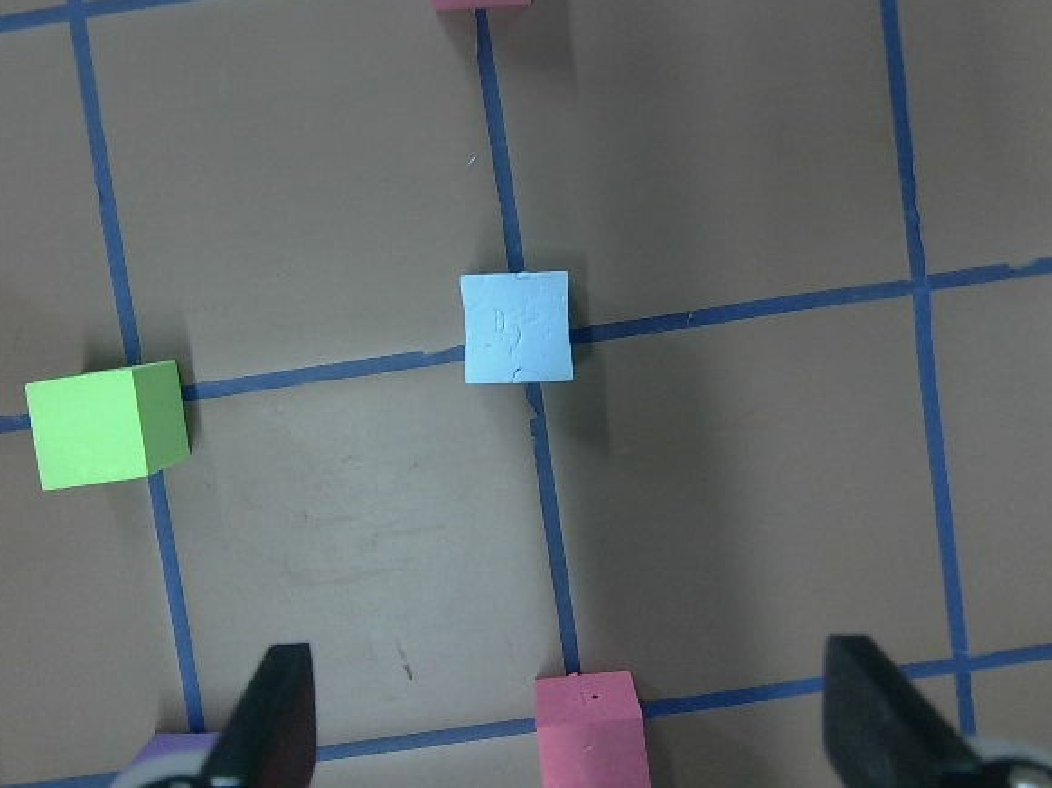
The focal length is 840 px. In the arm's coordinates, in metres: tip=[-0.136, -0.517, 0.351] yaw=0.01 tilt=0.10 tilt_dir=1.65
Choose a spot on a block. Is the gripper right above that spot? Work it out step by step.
Block: at (109, 425)
Going straight down, the gripper lands at: (528, 444)
Error right in the image ~ -0.230 m
Error up in the image ~ 0.020 m
Image right, in the arm's axes = (cos(yaw), sin(yaw)) = (cos(0.01), sin(0.01)) = (1.000, 0.010)
Image up, in the arm's axes = (-sin(yaw), cos(yaw)) = (-0.010, 1.000)
Move = error right * image right + error up * image up = -0.230 * (1.000, 0.010) + 0.020 * (-0.010, 1.000) = (-0.230, 0.018) m
Target = tip + move = (-0.136, -0.517) + (-0.230, 0.018) = (-0.366, -0.499) m
Length of the move = sqrt((-0.230)**2 + 0.018**2) = 0.231 m
Lined up (within 0.02 m)? 0.231 >= 0.02, so no
